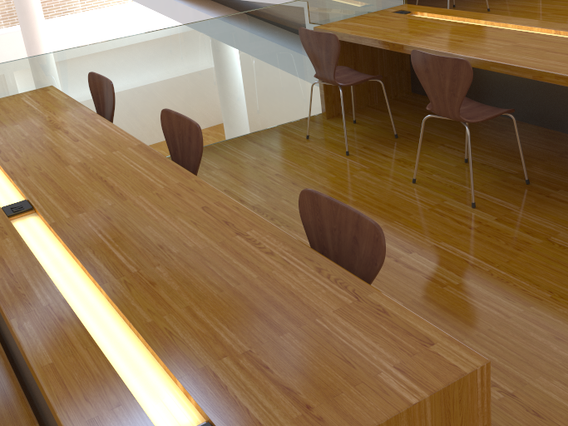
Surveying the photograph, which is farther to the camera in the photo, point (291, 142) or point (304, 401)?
point (291, 142)

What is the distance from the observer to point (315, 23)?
4.66 meters

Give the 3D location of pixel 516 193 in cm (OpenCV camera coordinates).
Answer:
(110, -9, 350)

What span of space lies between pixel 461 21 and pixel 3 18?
11915 mm

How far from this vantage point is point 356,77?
14.0 feet

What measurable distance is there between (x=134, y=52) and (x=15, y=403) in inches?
102

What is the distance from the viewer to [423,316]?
269 centimetres

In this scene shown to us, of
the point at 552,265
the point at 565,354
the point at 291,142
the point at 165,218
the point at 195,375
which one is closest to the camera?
the point at 195,375

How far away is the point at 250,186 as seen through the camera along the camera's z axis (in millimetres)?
3944

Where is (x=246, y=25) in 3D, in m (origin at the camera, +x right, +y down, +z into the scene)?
(-0.23, -1.15, 4.45)

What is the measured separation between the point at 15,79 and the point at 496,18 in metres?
2.71

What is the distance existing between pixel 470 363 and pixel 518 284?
4.66 feet

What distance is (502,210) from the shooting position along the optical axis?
3367 millimetres

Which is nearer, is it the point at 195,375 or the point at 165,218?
the point at 195,375

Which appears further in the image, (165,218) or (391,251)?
(391,251)

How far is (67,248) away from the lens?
2.16 meters

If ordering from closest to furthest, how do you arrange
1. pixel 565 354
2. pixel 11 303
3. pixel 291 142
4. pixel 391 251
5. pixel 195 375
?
pixel 195 375, pixel 11 303, pixel 565 354, pixel 391 251, pixel 291 142

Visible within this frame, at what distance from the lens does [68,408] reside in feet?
4.91

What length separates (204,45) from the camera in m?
4.36

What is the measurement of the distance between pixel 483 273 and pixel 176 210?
1290mm

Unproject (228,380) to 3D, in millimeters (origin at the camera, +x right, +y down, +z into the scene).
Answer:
(-114, 340, 1519)

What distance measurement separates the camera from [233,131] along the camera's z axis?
4.65 metres

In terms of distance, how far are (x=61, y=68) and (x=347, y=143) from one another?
1.65 metres
